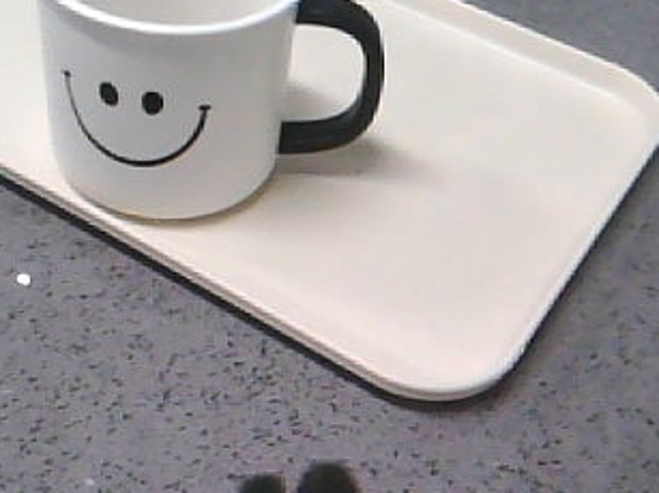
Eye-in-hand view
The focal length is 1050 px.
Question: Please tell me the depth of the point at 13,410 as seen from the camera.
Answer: 13 inches.

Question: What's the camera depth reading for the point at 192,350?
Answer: 14 inches.

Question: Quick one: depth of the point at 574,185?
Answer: 17 inches.

